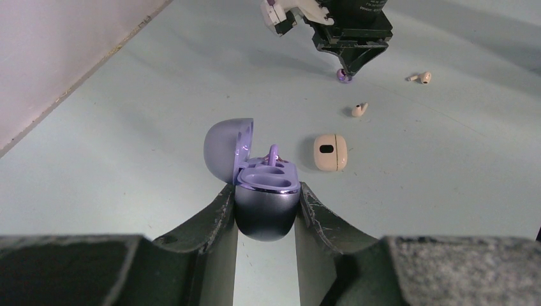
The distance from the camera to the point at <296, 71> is 0.46 meters.
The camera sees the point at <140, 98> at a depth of 0.47 meters.
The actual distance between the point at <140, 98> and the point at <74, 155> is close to 0.14 meters.
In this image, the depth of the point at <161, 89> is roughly 0.47 meters.
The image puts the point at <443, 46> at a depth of 0.45 meters.
